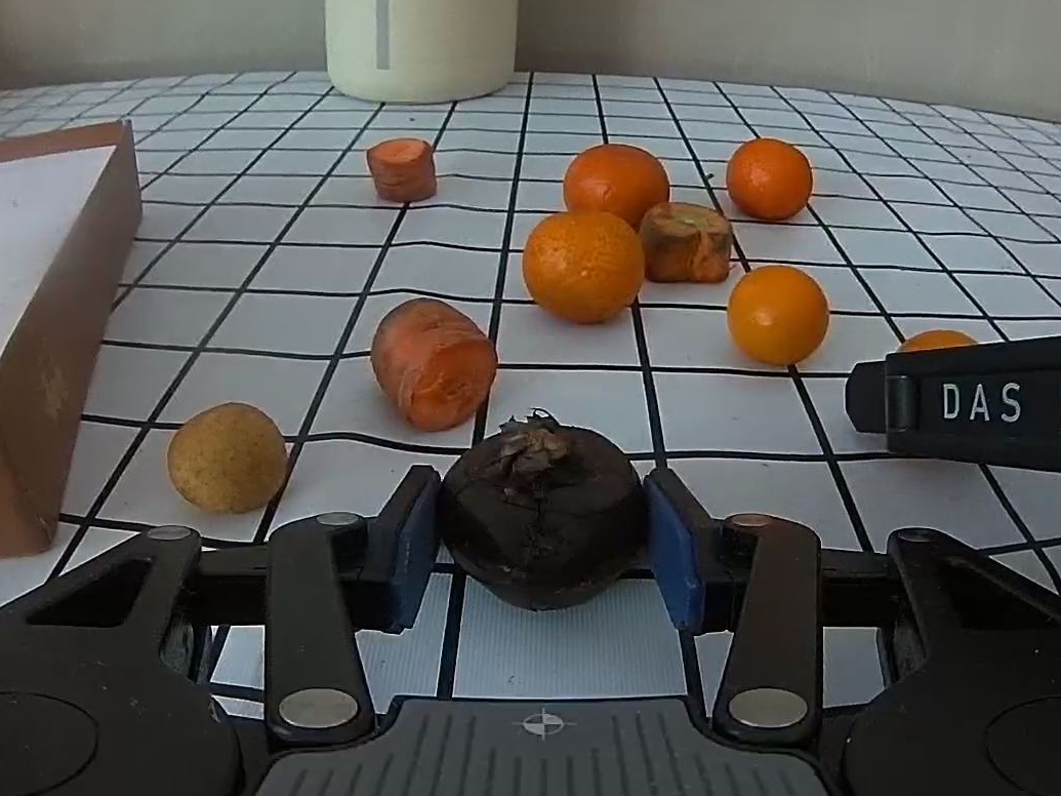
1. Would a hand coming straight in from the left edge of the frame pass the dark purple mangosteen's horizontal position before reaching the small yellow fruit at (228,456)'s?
no
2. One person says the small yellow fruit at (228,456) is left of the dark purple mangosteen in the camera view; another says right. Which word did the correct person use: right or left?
left
